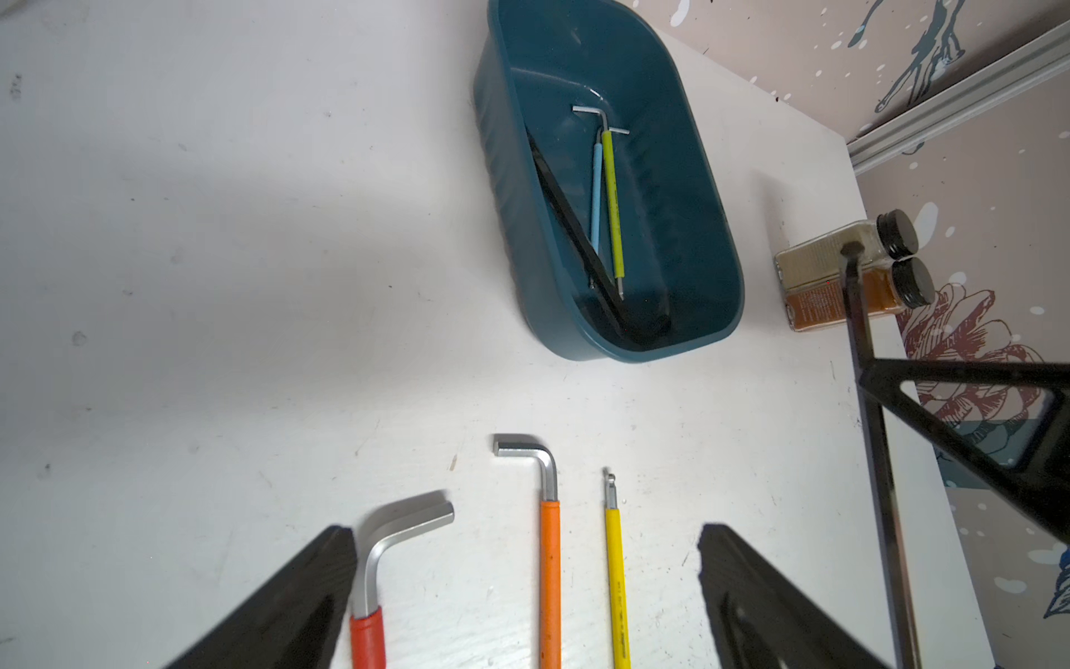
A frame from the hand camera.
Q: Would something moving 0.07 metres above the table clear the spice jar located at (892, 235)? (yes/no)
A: no
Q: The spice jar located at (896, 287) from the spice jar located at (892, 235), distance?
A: about 0.045 metres
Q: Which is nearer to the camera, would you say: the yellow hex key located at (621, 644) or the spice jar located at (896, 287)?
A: the yellow hex key
